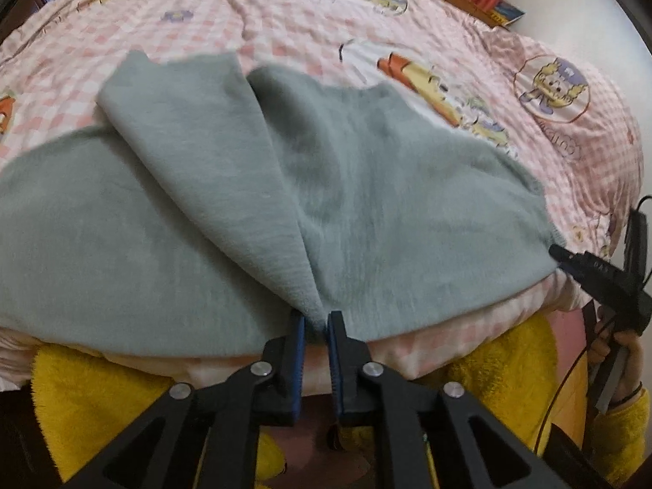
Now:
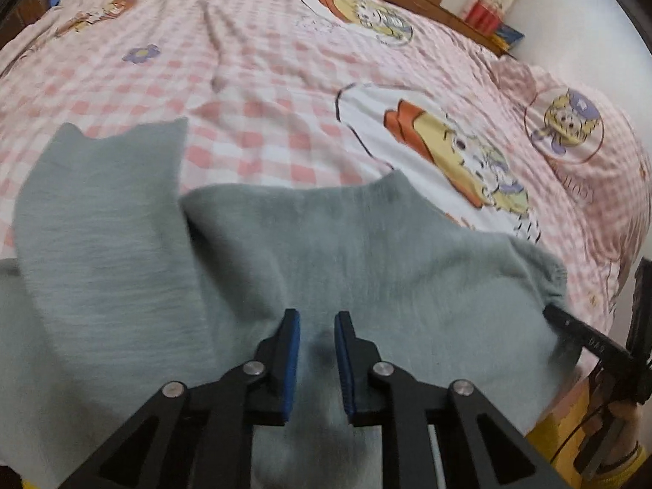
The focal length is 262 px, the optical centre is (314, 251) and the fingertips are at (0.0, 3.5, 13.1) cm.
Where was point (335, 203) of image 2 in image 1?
[343, 95]
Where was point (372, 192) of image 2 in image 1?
[369, 91]
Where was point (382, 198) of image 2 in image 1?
[375, 97]
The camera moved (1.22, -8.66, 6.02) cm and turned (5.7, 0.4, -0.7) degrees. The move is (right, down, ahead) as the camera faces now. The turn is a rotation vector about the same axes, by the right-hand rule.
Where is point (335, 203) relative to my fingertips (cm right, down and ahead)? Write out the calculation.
Match in image 1: (343, 95)
Lens distortion: too large to triangulate
Estimated depth: about 15.8 cm
Right of the camera = (x - centre x) * depth / focal length = (335 - 314) * 15.8 / 262 = 1.3 cm
Down from the camera = (y - centre y) * depth / focal length = (203 - 251) * 15.8 / 262 = -2.9 cm
Offset = (right, down, depth) - fingertips = (1.3, -2.9, 15.8) - (0.0, 3.5, 13.1) = (1.3, -6.4, 2.7) cm
If I closed now, would that point be between the fingertips? no
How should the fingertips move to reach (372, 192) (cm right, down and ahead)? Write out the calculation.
Match in image 1: (369, 91)
Lens distortion: too large to triangulate
Estimated depth: about 16.6 cm
Right of the camera: about 3.9 cm
Down from the camera: about -3.9 cm
Offset = (right, down, depth) - fingertips = (3.9, -3.9, 16.6) - (0.0, 3.5, 13.1) = (3.9, -7.4, 3.5) cm
If I closed now, would that point be between the fingertips? no
